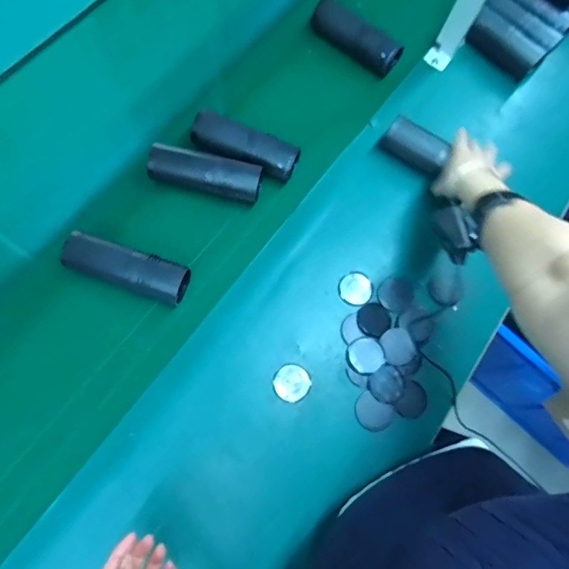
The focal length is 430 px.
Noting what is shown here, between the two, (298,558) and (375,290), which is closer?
(298,558)

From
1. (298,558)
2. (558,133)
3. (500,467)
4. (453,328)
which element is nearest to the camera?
(500,467)

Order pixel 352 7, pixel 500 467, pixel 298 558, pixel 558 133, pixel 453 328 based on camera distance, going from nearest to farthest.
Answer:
pixel 500 467 < pixel 298 558 < pixel 453 328 < pixel 352 7 < pixel 558 133

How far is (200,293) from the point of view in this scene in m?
0.64

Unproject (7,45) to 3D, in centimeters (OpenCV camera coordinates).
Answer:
(-54.8, -47.1, 84.4)

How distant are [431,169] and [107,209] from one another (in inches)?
19.93

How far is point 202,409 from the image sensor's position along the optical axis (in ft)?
1.88

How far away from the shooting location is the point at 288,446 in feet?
1.89

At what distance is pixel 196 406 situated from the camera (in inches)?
22.51

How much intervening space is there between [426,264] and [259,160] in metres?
0.30

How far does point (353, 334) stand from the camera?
603 millimetres

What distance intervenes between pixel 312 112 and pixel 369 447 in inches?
25.80

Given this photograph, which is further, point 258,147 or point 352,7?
point 352,7

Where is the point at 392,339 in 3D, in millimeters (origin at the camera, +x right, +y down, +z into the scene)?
(152, 78, 600)

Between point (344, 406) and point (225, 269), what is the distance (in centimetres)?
26.9

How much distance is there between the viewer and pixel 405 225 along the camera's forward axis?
0.67 metres

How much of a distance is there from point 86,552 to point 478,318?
590 mm

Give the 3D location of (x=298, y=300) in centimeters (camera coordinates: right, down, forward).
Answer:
(1.9, 2.3, 60.2)

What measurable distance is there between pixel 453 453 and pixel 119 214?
570 mm

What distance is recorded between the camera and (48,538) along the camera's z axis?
1.617ft

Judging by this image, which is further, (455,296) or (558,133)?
(558,133)

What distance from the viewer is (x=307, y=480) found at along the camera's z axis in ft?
1.86

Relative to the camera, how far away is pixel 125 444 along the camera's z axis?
21.18 inches
